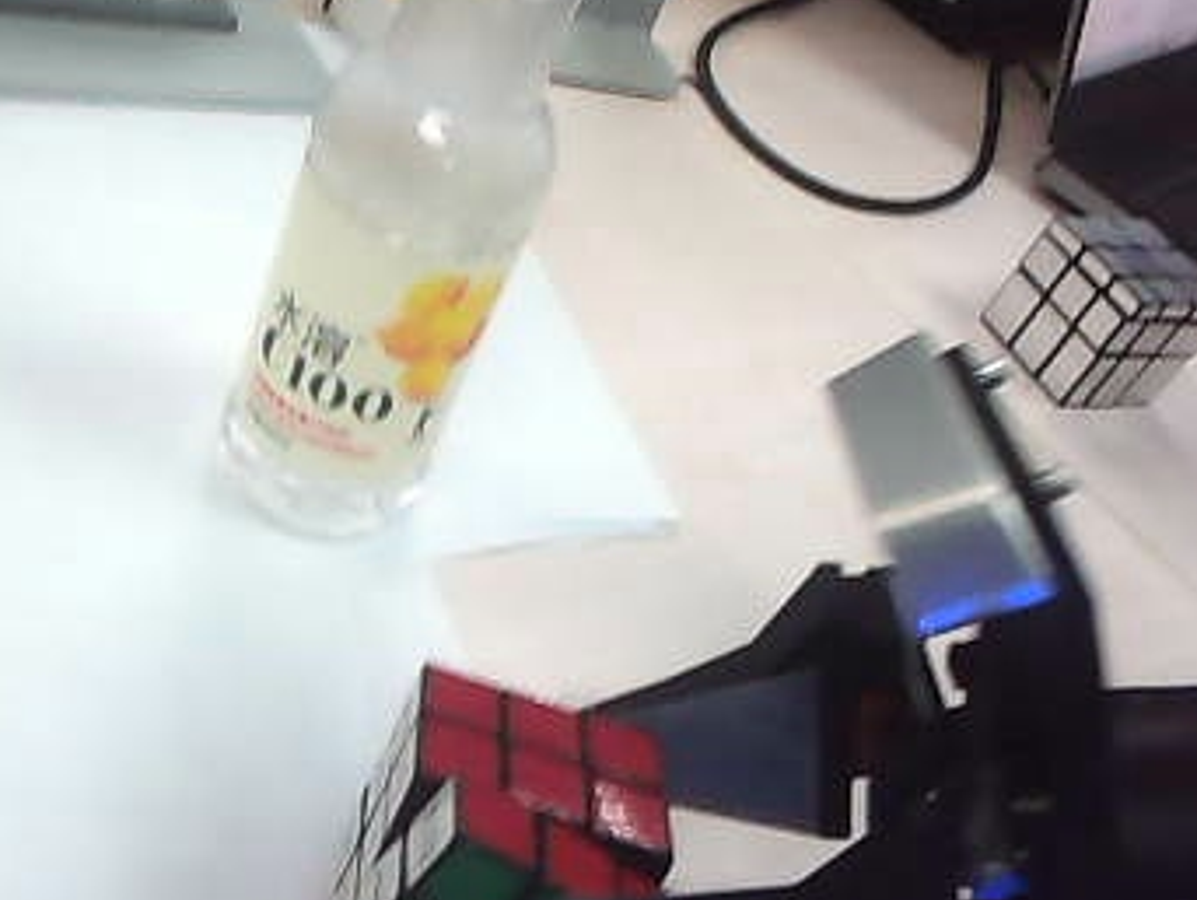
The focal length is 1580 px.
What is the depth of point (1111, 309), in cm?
64.1
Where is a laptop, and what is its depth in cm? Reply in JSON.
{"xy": [1191, 124], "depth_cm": 90.4}
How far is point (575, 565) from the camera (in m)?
0.495
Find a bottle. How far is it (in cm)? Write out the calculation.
Location: (421, 183)
Opposite edges: (313, 132), (529, 224)
Span in pixels = sqrt((529 - 313)^2 + (224 - 132)^2) = 235 px
True span: about 6.0 cm
Distance = focal length * true span / span in pixels = 1580 * 6.0 / 235 = 40.3 cm
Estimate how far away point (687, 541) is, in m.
0.521
